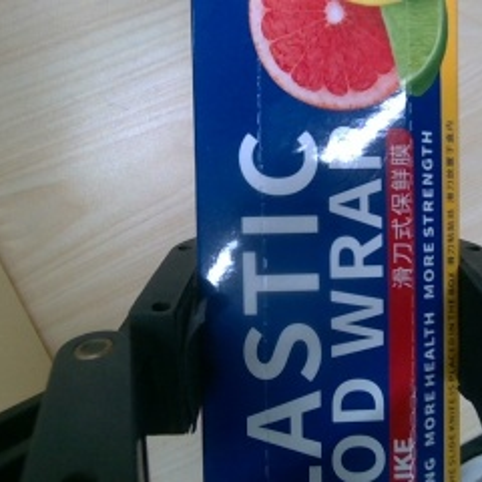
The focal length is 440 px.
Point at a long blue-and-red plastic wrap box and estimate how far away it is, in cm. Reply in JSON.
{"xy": [322, 250], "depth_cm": 8.3}
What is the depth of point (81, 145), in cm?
22.3
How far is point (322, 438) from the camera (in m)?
0.083
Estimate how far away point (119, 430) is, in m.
0.051
